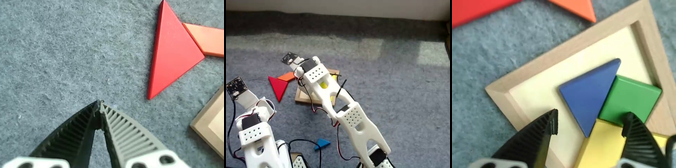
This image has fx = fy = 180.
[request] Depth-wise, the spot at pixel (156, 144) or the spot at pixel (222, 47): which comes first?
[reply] the spot at pixel (156, 144)
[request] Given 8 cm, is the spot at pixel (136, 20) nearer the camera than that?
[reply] no
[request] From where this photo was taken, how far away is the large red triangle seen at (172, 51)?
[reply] approx. 16.6 cm
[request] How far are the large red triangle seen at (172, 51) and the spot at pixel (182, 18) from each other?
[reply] approx. 4.0 cm
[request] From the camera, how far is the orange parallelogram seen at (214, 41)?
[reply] approx. 17.2 cm
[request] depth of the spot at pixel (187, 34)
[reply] approx. 16.9 cm
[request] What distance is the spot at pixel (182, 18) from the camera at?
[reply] approx. 17.8 cm
